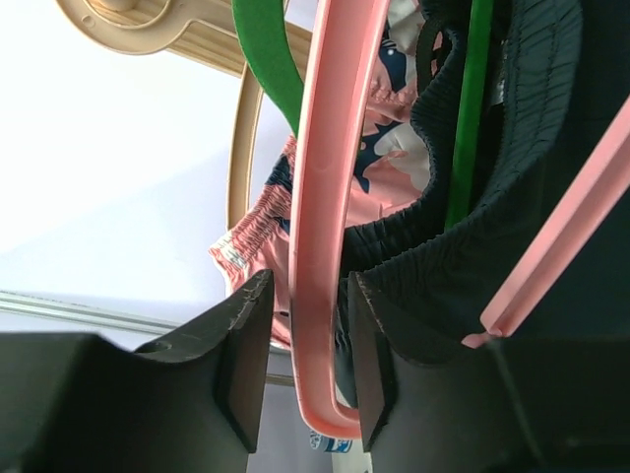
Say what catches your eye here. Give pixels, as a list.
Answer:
- green hanger [261, 49]

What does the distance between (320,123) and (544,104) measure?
13.0cm

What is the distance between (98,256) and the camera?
28.18 inches

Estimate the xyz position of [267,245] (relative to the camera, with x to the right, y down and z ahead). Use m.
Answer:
(-0.036, 0.007, 0.279)

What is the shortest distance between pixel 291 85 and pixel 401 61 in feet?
0.39

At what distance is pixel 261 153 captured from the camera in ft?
1.76

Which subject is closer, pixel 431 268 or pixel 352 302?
pixel 352 302

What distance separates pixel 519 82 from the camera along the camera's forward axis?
194 mm

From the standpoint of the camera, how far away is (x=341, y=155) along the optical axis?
113mm

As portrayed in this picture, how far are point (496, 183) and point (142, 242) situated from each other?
2.124ft

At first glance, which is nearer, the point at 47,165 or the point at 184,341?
the point at 184,341

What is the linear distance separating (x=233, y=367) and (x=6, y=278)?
36.10 inches

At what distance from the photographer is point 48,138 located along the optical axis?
524 mm

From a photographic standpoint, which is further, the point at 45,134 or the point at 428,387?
the point at 45,134

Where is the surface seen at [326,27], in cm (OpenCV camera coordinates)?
(0.3, -5.3, 9.7)

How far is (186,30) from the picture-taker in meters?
0.25

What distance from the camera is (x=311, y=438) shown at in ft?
2.72

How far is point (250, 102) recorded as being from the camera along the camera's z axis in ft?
0.83
